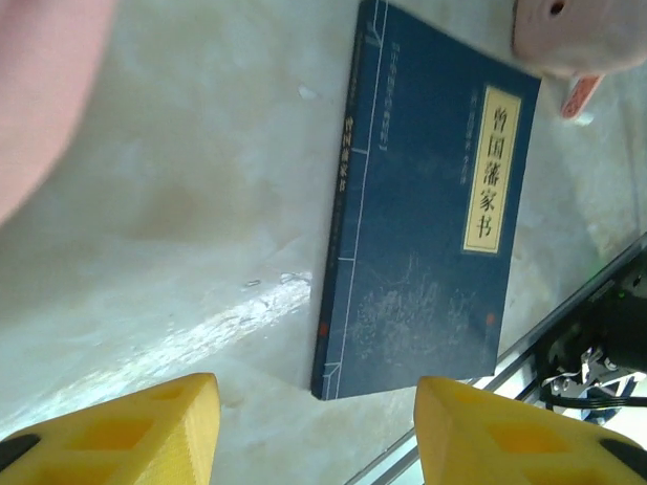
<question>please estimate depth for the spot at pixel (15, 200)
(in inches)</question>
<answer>4.9</answer>
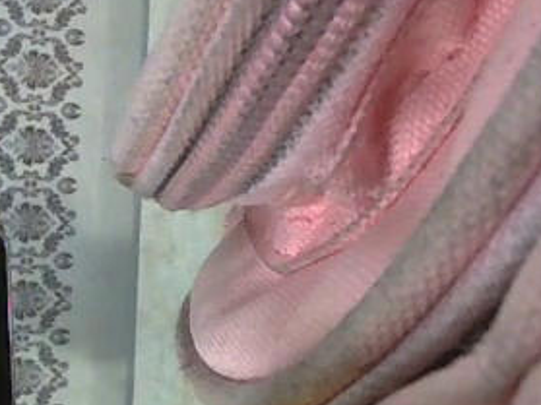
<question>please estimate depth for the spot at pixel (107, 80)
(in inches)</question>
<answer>24.9</answer>
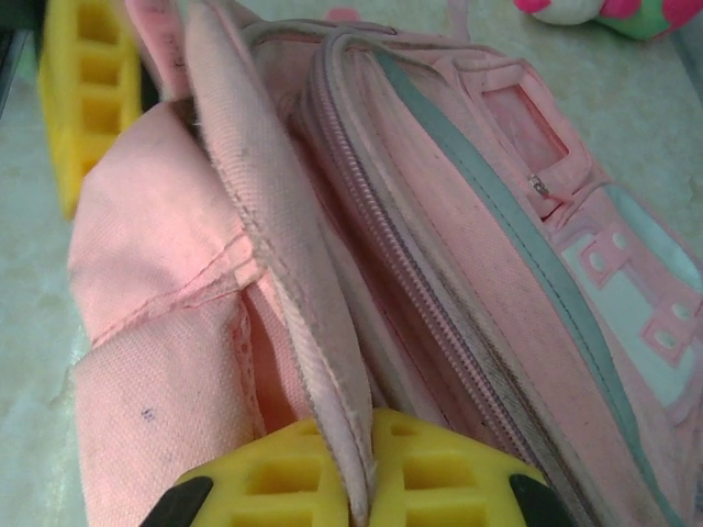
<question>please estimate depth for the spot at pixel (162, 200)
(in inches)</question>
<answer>3.9</answer>
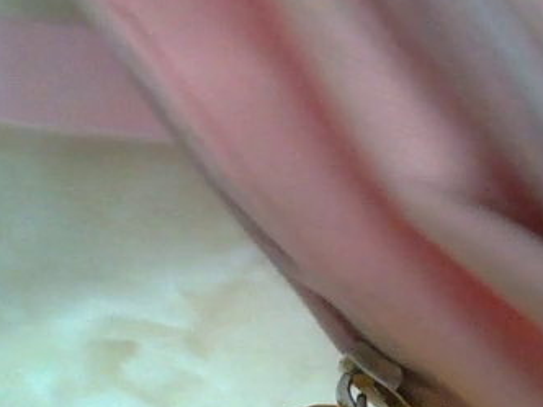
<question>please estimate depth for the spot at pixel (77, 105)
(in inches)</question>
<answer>6.8</answer>
